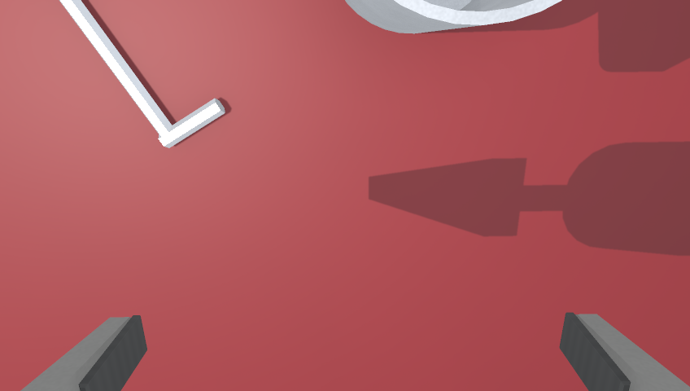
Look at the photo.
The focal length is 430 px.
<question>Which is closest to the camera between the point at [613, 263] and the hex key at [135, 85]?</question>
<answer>hex key at [135, 85]</answer>
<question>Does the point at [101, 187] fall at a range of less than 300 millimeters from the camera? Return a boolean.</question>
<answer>True</answer>
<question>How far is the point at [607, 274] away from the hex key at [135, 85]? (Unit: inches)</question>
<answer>10.4</answer>
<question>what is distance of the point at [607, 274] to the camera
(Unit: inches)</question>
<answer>9.5</answer>
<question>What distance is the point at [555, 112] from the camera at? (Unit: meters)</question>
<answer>0.212</answer>
